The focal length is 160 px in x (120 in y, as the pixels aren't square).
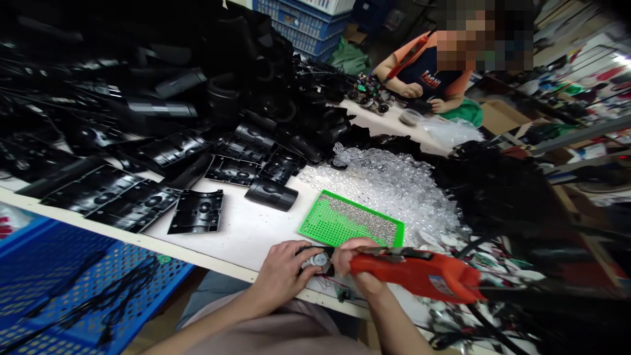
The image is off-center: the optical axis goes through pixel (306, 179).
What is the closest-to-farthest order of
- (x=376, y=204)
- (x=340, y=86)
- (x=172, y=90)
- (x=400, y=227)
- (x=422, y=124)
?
(x=172, y=90) < (x=400, y=227) < (x=376, y=204) < (x=340, y=86) < (x=422, y=124)

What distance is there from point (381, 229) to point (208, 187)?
443 millimetres

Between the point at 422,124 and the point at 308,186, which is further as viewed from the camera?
the point at 422,124

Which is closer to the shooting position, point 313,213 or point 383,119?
point 313,213

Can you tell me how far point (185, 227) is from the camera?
0.289 m

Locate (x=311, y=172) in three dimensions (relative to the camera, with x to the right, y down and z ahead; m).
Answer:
(0.014, -0.029, 0.461)

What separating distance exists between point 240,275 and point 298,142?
0.394m

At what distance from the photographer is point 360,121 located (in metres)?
0.684

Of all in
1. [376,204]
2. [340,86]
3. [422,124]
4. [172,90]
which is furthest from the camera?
[422,124]

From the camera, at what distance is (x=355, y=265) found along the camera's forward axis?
208 mm

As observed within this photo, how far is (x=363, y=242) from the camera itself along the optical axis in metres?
0.200

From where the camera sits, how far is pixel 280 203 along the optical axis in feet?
1.173

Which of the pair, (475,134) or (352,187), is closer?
(352,187)

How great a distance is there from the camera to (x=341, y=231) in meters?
0.377

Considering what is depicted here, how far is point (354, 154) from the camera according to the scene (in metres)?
0.474

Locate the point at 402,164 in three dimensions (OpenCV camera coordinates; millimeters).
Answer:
(287, -59, 469)

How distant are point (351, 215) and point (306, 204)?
12.2 cm

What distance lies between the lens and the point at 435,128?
78.6cm

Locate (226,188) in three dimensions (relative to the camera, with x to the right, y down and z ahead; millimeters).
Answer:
(-184, 28, 362)

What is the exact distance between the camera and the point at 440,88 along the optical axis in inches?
34.90

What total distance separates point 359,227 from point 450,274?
11.31 inches

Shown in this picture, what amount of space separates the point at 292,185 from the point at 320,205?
10.1cm

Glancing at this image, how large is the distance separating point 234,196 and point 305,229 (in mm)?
191
